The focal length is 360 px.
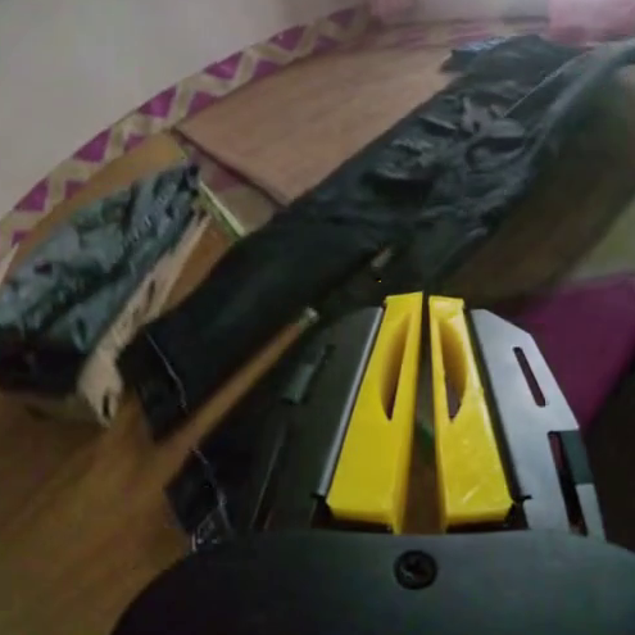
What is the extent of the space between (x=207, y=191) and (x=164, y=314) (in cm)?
42.8

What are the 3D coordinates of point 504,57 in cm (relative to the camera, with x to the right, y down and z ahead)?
(43.5, -67.5, 69.4)

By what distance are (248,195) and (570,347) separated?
646 mm

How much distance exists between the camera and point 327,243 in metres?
0.488

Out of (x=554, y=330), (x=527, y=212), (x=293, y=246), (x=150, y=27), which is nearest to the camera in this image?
(x=554, y=330)

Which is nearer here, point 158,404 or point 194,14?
point 158,404

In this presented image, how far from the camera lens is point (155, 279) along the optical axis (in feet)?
1.876

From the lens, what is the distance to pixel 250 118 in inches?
47.44

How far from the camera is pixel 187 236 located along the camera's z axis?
2.084 ft

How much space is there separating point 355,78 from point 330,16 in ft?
4.303

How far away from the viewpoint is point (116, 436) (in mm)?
428

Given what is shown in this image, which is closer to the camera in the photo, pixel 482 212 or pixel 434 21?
pixel 482 212

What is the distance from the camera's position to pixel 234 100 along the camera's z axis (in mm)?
1615

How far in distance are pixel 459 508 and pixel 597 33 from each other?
154.5 centimetres

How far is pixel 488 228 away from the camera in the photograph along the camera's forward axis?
38.7cm

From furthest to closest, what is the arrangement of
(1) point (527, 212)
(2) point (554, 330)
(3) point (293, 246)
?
(3) point (293, 246) → (1) point (527, 212) → (2) point (554, 330)

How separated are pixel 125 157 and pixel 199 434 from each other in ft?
6.152

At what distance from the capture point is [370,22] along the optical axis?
6.455ft

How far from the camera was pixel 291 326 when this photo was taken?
413 mm

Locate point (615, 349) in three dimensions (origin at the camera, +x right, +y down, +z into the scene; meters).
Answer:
(0.259, 0.034, 0.248)

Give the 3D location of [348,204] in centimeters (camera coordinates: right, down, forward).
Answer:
(4.2, -17.1, 54.2)

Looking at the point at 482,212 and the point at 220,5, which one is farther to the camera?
the point at 220,5

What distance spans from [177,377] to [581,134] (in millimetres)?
699
